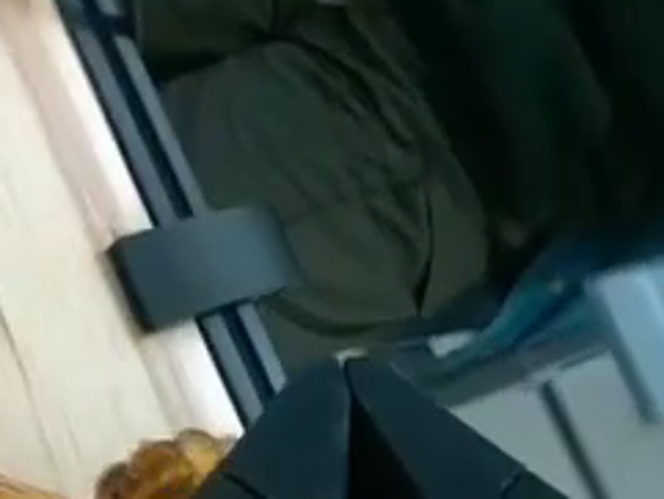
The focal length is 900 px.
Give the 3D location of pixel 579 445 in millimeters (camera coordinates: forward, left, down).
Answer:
(1923, -518, 413)

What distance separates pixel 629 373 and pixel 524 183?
0.198 m

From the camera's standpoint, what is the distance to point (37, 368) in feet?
0.689

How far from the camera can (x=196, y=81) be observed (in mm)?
682

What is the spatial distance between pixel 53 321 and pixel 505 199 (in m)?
0.617

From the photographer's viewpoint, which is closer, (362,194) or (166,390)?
(166,390)

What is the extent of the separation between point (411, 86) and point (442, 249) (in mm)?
142

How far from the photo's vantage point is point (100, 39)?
26.7 cm

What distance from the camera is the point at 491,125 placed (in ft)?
2.460

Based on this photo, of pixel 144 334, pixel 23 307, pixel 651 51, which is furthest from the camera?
pixel 651 51

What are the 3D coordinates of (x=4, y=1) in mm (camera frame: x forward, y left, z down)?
(246, 93, -70)

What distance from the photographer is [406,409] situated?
90mm

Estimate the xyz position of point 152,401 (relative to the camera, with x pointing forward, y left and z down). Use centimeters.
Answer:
(22.9, 4.7, 3.9)

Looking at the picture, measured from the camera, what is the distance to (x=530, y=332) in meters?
0.956

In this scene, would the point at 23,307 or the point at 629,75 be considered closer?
the point at 23,307

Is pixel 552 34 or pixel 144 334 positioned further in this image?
pixel 552 34

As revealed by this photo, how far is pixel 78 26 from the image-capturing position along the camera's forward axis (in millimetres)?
261

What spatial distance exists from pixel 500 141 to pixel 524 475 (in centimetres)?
69.8

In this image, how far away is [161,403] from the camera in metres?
0.231

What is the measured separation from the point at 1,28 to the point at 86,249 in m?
0.067

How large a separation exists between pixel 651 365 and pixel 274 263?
45.0 centimetres

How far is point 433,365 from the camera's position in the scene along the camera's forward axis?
101.5 cm

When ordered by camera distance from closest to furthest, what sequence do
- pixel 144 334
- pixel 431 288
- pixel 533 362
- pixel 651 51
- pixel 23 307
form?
pixel 23 307 < pixel 144 334 < pixel 651 51 < pixel 431 288 < pixel 533 362
